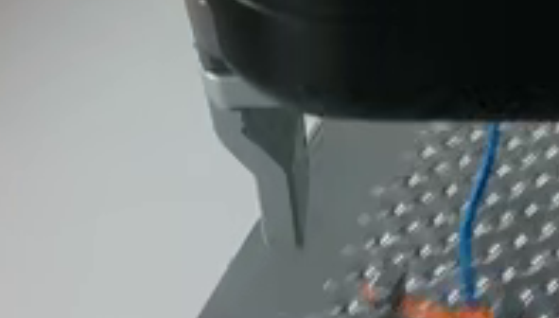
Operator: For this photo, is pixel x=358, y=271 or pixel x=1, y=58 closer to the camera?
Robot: It looks like pixel x=358, y=271 is nearer.
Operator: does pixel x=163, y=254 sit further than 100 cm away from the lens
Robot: no
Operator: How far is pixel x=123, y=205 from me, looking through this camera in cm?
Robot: Looks like 44.4 cm.
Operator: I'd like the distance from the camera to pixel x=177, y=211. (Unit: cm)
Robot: Depth: 43.7 cm.
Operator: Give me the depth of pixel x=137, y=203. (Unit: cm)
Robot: Close to 44.4 cm.
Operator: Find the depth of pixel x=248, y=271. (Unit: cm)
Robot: The depth is 39.8 cm.
